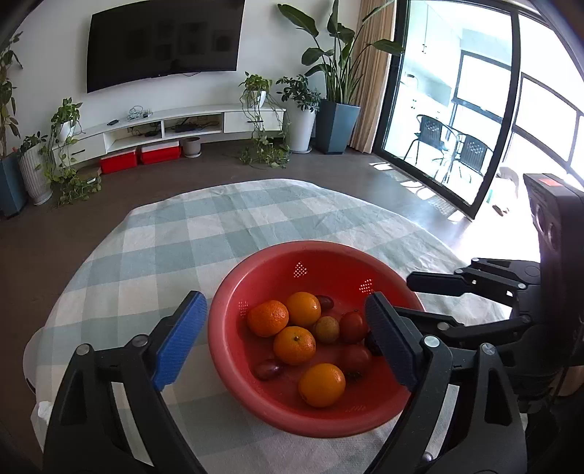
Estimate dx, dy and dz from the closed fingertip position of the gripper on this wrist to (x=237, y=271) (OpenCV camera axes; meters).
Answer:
(-0.045, 0.000, 0.076)

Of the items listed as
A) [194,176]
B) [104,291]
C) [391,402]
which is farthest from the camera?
[194,176]

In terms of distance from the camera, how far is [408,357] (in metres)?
0.063

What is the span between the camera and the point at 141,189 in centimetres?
148.6

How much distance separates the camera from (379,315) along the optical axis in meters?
0.093

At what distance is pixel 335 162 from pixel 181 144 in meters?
1.652

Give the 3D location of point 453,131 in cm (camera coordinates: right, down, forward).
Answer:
(192.7, -117.4, 183.9)

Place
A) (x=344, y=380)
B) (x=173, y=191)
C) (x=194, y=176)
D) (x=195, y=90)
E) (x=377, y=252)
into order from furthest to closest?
1. (x=195, y=90)
2. (x=194, y=176)
3. (x=173, y=191)
4. (x=377, y=252)
5. (x=344, y=380)

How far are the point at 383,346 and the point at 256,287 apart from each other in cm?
15.5

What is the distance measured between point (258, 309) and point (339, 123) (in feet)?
8.494

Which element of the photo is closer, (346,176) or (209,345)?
(209,345)

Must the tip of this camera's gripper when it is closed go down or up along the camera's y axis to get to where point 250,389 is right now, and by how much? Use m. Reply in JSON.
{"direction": "down", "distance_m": 0.068}

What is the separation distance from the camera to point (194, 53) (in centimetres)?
154.6

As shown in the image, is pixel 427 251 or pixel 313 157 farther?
pixel 313 157

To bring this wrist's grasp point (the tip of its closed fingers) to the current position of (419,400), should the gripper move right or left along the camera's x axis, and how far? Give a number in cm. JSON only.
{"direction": "right", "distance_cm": 3.7}

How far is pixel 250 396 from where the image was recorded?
0.117m

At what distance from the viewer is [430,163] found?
7.247 feet

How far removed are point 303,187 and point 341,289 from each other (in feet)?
0.946

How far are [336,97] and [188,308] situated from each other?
2.780 metres

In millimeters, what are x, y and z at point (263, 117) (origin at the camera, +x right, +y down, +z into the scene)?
(-217, -1171, 2048)

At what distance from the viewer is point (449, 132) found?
1889 millimetres

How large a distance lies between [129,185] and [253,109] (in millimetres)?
1337

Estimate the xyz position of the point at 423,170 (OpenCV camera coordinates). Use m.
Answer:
(1.701, -0.790, 2.310)

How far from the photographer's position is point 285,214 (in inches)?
15.61

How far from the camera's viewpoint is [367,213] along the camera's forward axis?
438mm

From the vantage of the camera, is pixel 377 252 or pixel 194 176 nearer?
pixel 377 252

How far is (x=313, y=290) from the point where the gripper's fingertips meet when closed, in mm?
135
